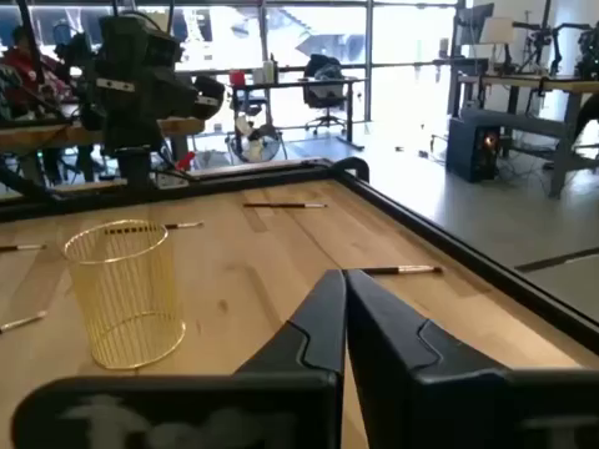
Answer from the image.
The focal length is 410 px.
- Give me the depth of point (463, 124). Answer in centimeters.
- 336.7 cm
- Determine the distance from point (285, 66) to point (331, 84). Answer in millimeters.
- 506 mm
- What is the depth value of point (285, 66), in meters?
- 4.144 m
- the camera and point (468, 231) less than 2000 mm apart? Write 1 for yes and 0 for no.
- 0
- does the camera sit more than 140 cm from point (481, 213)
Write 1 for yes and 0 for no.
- 1
